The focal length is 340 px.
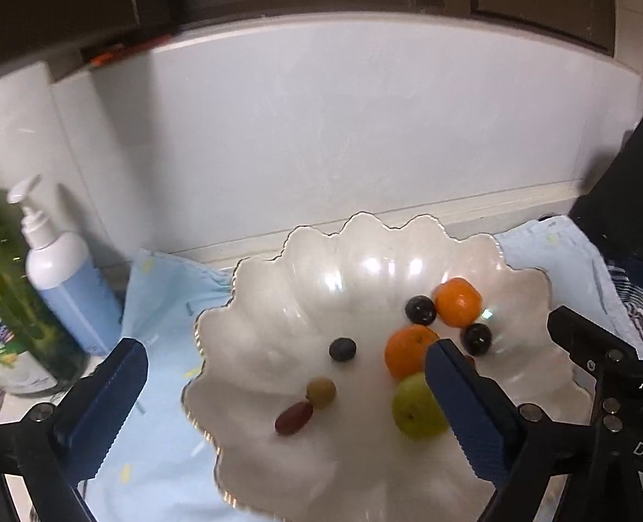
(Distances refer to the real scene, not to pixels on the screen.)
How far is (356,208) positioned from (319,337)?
0.128 meters

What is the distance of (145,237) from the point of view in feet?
0.938

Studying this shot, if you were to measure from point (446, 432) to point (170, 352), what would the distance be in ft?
0.803

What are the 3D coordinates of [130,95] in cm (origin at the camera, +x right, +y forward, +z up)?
(-14.1, 20.3, 12.5)

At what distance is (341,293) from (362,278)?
2.4 centimetres

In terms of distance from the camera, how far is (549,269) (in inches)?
12.92

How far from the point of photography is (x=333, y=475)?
19.8 centimetres

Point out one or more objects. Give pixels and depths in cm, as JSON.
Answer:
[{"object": "white-and-blue pump bottle", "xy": [66, 284], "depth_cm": 21.2}, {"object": "red grape", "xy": [294, 417], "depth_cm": 22.3}, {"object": "small olive fruit", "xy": [320, 391], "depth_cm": 23.7}, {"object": "green fruit", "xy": [417, 408], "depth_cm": 19.9}, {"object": "white scalloped bowl", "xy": [345, 493], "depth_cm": 18.3}]

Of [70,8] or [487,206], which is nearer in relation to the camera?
[70,8]

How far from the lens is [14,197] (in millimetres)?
167

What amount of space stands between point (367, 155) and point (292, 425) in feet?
0.762

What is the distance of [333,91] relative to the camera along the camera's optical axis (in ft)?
0.809

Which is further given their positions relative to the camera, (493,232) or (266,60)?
(493,232)

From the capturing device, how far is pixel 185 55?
0.648ft

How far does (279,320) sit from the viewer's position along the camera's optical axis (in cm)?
28.5

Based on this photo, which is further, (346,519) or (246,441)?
(246,441)

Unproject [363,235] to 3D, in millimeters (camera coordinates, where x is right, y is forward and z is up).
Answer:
(40, 317, 24)

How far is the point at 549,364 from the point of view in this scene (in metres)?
0.208
